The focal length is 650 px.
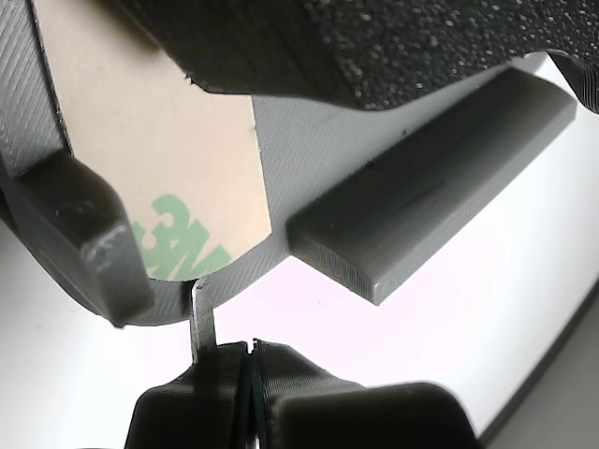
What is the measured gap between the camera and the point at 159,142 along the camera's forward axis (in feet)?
0.289

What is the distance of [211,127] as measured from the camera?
0.309 ft

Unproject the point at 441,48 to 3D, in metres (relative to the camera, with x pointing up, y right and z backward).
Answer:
(0.020, 0.013, -0.063)

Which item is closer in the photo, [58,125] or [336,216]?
[58,125]

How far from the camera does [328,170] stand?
122 millimetres

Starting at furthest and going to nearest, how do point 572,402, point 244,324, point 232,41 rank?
point 572,402 > point 244,324 > point 232,41

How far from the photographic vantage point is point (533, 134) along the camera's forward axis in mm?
144

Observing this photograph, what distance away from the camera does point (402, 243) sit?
0.116 metres

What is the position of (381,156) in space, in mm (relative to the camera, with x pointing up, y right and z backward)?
(17, 15, -133)

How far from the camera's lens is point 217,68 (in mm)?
68

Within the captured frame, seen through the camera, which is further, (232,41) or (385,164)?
(385,164)

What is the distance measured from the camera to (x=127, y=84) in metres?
0.080

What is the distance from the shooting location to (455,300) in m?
0.347

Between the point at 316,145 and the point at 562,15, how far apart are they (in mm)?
61

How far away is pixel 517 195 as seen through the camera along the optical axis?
1.157ft

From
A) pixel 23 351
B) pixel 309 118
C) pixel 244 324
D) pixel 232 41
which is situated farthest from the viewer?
pixel 244 324

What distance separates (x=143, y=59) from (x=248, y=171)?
0.098ft

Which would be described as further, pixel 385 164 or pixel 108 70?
pixel 385 164

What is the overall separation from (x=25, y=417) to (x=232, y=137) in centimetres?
10.9

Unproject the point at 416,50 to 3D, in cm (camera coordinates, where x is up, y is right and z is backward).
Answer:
(1.9, 1.1, -6.2)

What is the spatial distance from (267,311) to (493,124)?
0.108 meters

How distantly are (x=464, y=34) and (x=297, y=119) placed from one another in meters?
0.051
